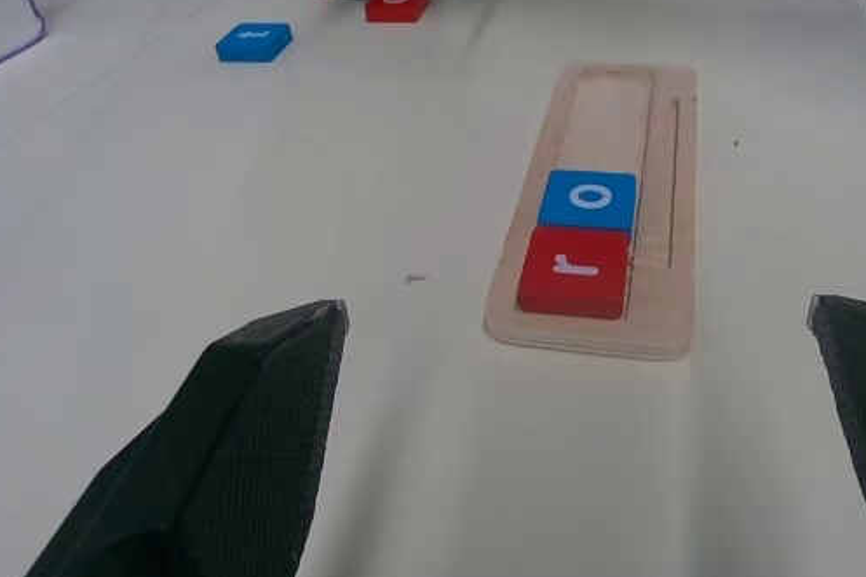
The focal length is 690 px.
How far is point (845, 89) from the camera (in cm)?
33.4
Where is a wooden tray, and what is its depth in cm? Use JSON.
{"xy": [617, 115], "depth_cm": 32.6}
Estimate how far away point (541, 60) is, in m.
0.382
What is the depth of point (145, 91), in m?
0.393
